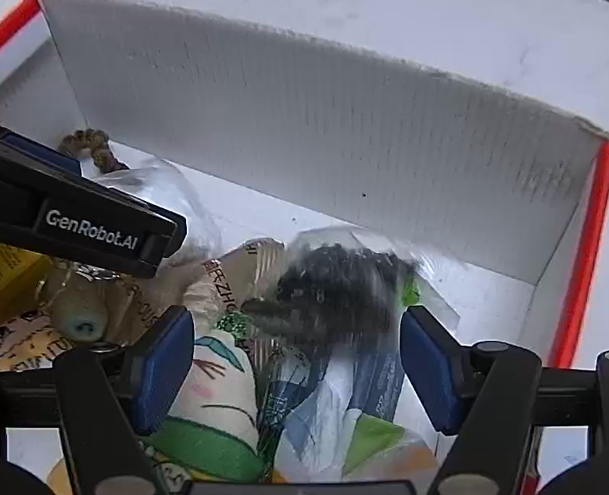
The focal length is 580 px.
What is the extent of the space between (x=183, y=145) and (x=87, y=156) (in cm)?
6.4

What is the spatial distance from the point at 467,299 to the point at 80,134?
0.229 metres

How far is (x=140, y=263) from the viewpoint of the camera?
6.56 inches

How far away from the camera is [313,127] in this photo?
0.252 m

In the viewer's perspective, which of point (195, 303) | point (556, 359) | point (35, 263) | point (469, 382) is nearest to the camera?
point (469, 382)

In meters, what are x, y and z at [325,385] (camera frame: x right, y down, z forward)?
(0.007, 0.046, 0.191)

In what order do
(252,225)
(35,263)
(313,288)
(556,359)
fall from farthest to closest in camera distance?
(252,225) > (35,263) > (313,288) > (556,359)

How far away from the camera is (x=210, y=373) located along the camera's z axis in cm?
18.2

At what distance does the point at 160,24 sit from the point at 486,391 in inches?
8.71

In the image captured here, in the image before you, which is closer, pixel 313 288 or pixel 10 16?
pixel 313 288

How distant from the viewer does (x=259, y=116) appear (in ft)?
0.863

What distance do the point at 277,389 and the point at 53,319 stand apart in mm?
117

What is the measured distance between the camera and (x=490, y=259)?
26.9 cm

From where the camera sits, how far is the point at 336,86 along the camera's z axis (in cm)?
22.8

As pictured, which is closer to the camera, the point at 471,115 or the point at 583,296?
the point at 583,296

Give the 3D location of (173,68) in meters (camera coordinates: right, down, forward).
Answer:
(-0.062, -0.084, 0.263)

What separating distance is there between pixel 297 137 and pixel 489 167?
0.089 meters

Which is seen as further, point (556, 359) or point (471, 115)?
point (471, 115)

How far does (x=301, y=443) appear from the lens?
0.600ft

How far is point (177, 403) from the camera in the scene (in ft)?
0.573

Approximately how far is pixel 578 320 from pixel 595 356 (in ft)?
0.401

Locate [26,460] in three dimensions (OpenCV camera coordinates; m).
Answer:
(-0.128, 0.102, 0.239)

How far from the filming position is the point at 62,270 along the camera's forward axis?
0.866 feet
